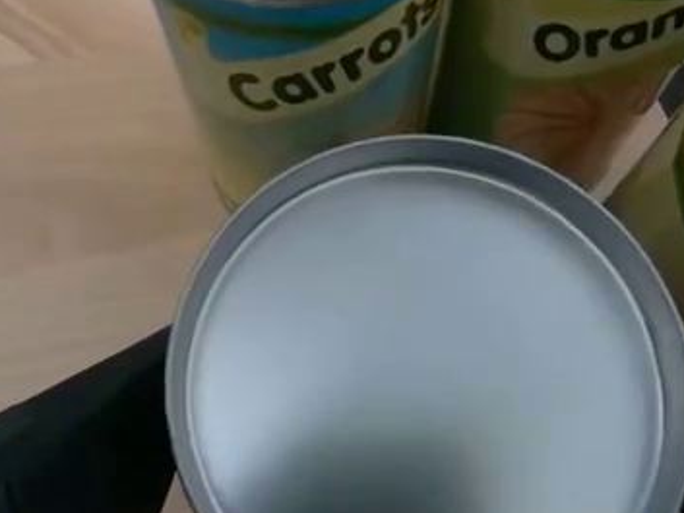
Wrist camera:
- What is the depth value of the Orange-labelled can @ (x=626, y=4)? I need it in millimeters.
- 124 millimeters
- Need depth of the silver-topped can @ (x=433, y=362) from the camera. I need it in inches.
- 3.3 inches
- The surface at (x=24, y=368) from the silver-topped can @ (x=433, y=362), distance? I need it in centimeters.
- 14.7 centimeters
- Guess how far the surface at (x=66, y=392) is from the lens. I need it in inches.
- 3.1 inches
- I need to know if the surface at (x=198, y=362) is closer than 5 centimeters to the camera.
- no
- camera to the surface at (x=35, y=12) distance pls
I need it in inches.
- 16.9 inches
